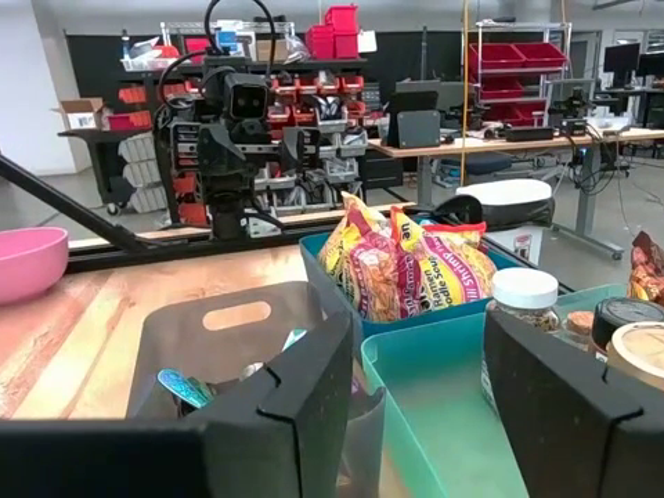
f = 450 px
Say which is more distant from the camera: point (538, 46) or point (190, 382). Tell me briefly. Point (538, 46) is further away.
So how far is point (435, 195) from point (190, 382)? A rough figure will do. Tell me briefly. Somewhere around 112 inches.
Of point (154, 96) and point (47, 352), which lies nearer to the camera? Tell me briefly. That's point (47, 352).
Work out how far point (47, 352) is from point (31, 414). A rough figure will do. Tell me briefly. About 4 inches apart.
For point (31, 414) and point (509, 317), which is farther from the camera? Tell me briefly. My answer is point (31, 414).
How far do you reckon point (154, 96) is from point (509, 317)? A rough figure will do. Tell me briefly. They're about 112 inches apart.
